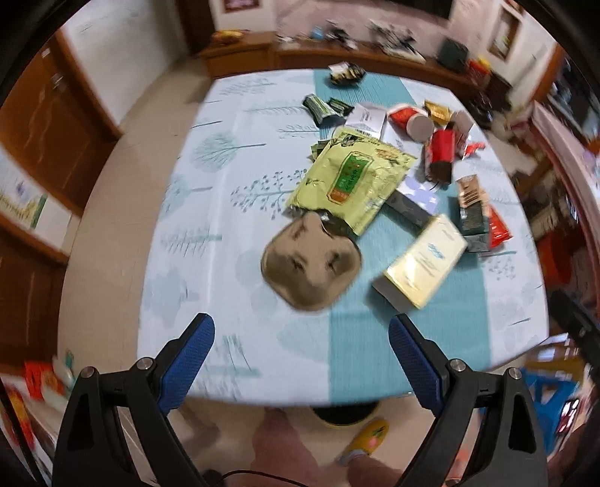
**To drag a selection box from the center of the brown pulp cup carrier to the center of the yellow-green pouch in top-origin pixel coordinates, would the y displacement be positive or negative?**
negative

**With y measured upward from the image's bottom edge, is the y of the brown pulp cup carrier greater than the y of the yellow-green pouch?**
no

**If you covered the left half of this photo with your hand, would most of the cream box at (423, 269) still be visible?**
yes

